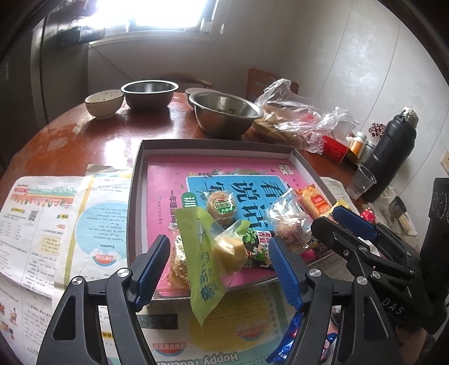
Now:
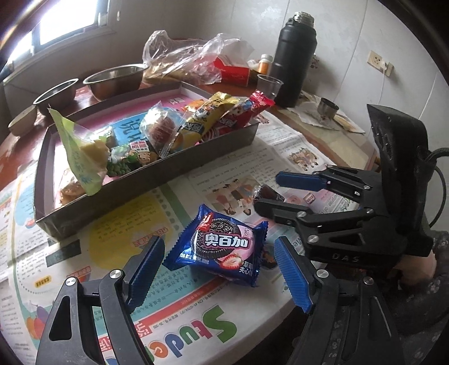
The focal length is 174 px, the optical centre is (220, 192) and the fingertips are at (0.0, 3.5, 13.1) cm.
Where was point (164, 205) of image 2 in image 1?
[270, 304]
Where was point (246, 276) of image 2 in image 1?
out of view
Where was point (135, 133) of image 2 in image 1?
[251, 205]
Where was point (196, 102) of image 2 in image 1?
[310, 189]
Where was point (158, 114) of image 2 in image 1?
[294, 217]
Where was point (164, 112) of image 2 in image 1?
[302, 215]
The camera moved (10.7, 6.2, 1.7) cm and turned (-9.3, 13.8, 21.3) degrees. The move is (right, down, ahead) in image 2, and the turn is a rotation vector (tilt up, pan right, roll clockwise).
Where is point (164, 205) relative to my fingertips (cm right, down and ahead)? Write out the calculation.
Match in image 1: (270, 304)
Lens distortion: too large to triangulate
Depth ≈ 16.9 cm
Right of the camera ≈ -5.7 cm
Down from the camera ≈ 1.3 cm
Offset = (right, down, depth) - fingertips = (-5.7, 1.3, 16.9) - (0.0, 3.5, 13.1) = (-5.7, -2.2, 3.8) cm
Would the fingertips close on that exact spot? no
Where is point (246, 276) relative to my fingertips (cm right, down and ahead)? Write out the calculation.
Match in image 1: out of view, so can't triangulate
Depth ≈ 11.5 cm
Right of the camera ≈ 1.9 cm
Down from the camera ≈ 6.1 cm
Offset = (right, down, depth) - fingertips = (1.9, 6.1, 11.5) - (0.0, 3.5, 13.1) = (1.9, 2.6, -1.6) cm
Would the fingertips close on that exact spot? no
